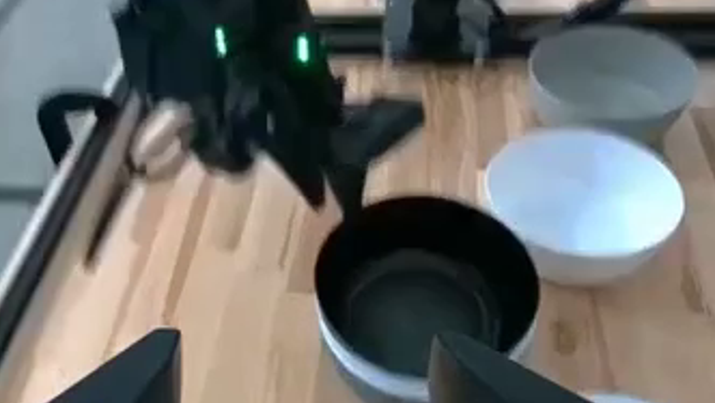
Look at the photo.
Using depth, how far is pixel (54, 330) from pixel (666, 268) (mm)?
Around 541 millimeters, point to point.
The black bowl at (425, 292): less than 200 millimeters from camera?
No.
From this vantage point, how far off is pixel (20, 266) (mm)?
I'd say 624 millimeters.
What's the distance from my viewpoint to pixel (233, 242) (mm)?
Roughly 666 millimeters from the viewpoint.
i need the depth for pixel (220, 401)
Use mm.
Somewhere near 542 millimeters.
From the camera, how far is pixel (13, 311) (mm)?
The camera is 589 millimeters from pixel (13, 311).
